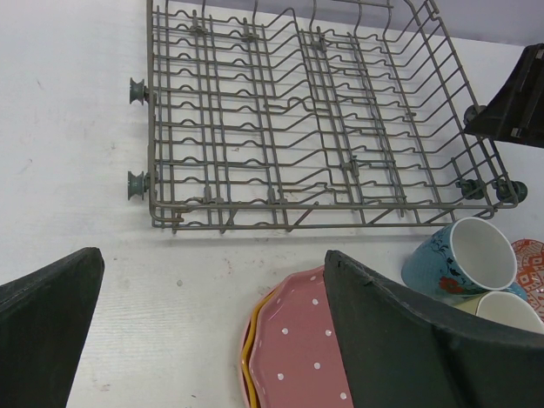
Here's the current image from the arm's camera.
I want to know the distance between the gripper fingertips and the blue mug located at (477,254). Give it in cm. Roughly is fine.
41 centimetres
